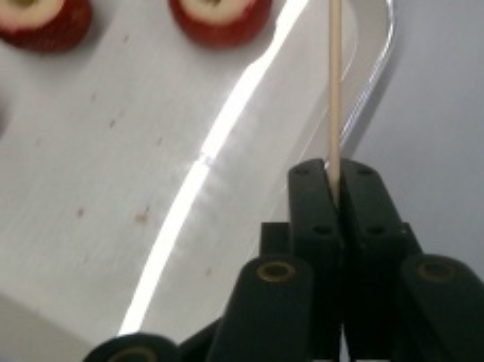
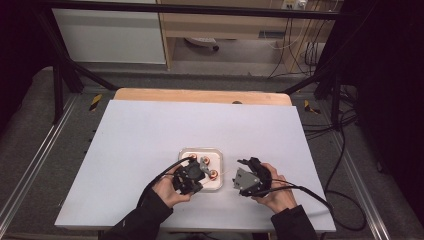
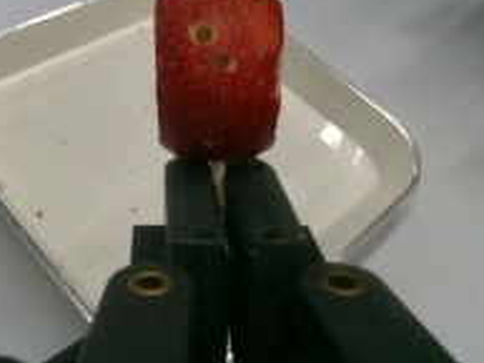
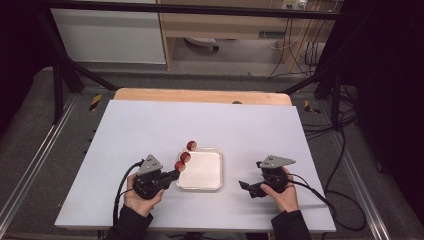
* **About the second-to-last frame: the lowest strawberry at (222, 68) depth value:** 9 cm
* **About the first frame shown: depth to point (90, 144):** 15 cm
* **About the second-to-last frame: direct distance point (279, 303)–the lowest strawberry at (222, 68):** 4 cm
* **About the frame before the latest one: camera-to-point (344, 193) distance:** 23 cm
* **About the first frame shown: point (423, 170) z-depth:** 14 cm
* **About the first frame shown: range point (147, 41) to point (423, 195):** 10 cm
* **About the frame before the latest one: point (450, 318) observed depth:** 21 cm
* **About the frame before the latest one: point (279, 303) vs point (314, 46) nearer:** Point (279, 303)
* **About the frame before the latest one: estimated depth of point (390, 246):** 22 cm
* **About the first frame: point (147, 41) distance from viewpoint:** 15 cm
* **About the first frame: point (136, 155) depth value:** 15 cm
